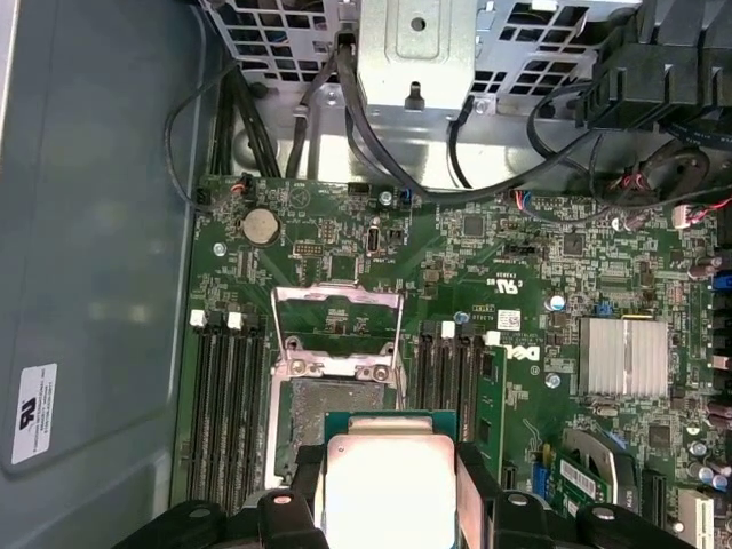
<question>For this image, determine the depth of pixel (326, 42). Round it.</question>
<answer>~0.24 m</answer>
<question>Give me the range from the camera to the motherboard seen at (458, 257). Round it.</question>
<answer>~0.26 m</answer>
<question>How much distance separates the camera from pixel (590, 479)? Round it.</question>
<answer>~0.20 m</answer>
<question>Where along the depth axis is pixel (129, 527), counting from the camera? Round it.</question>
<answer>~0.22 m</answer>
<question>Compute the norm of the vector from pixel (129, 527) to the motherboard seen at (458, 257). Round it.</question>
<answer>~0.22 m</answer>
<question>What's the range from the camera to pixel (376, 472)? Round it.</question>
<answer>~0.15 m</answer>
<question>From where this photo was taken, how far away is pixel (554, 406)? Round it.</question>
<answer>~0.25 m</answer>
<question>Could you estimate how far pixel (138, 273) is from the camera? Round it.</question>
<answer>~0.21 m</answer>
